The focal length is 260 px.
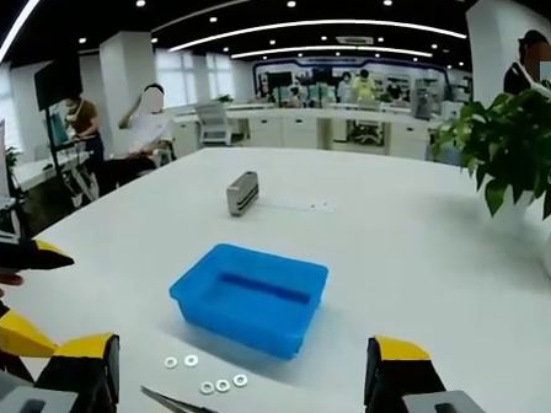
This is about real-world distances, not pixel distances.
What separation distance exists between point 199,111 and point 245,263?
2.98 metres

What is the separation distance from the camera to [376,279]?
366mm

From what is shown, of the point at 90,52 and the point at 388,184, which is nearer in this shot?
the point at 388,184

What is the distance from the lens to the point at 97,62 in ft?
11.15

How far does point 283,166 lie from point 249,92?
596.7 centimetres

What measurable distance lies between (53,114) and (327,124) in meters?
2.92

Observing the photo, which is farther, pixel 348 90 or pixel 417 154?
pixel 348 90

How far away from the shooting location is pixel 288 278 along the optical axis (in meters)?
0.34

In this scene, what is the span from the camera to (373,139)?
4816 mm

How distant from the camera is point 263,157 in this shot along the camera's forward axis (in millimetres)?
1011

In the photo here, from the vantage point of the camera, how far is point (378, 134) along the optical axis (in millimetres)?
4751

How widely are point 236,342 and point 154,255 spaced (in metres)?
0.25

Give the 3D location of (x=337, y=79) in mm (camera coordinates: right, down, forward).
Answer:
(1433, -2774, 5124)

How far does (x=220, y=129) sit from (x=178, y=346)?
2942 mm

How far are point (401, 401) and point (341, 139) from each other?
4.87 metres

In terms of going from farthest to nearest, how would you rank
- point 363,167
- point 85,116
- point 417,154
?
1. point 417,154
2. point 85,116
3. point 363,167

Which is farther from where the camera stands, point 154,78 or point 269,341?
point 154,78

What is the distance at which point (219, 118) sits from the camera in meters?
2.89

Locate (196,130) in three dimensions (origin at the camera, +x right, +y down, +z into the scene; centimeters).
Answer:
(-98.4, -96.6, 308.1)

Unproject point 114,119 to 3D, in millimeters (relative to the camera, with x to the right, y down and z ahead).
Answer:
(-2503, -1416, 3394)

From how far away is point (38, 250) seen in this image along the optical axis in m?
0.18

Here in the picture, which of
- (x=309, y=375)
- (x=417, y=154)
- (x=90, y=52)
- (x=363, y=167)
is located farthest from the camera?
(x=90, y=52)

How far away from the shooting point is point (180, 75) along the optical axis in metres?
4.98
